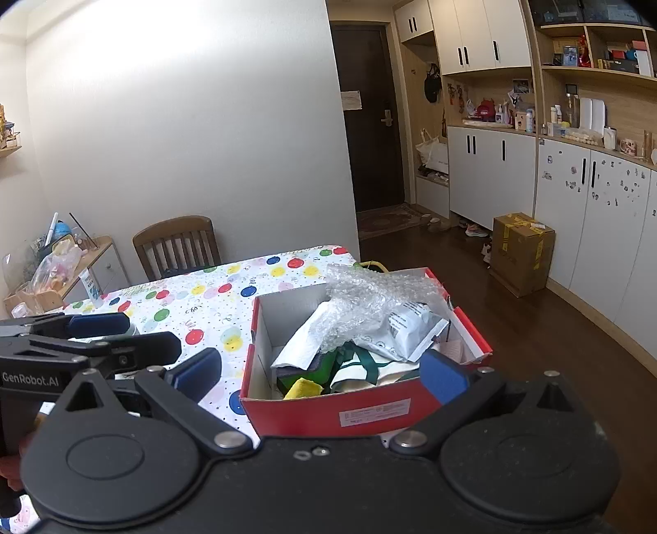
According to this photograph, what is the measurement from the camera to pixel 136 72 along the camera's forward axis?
38.18 inches

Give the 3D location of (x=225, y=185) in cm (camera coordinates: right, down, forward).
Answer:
(-45.8, -44.7, 134.4)

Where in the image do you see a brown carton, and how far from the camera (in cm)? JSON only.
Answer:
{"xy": [522, 250], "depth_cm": 150.7}

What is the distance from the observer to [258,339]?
40.7 cm

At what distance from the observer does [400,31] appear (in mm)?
2186

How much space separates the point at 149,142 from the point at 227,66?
500mm

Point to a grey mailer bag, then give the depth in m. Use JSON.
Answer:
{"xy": [410, 333], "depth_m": 0.323}

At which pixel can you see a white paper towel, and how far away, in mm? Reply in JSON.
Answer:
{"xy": [304, 345], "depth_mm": 381}

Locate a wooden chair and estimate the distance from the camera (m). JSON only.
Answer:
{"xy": [177, 244], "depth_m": 1.401}

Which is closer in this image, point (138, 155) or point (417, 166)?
point (138, 155)

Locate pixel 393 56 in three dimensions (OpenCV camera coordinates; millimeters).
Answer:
(723, -2276, 2447)

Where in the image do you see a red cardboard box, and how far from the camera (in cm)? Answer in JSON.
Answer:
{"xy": [369, 415], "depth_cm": 30.8}

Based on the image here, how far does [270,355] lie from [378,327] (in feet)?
0.671

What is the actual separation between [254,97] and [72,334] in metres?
1.346

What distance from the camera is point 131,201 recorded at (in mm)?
1242

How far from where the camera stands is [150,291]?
76.4cm

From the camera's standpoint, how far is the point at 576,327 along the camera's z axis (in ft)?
4.200

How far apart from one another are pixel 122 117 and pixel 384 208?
8.896 ft

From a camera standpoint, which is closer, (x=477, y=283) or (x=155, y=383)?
(x=155, y=383)

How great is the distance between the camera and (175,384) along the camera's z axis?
0.086 metres

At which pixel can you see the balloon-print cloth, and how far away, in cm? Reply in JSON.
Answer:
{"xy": [214, 304], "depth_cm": 66.6}

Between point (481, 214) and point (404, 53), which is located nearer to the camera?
point (481, 214)

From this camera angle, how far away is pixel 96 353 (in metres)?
0.112
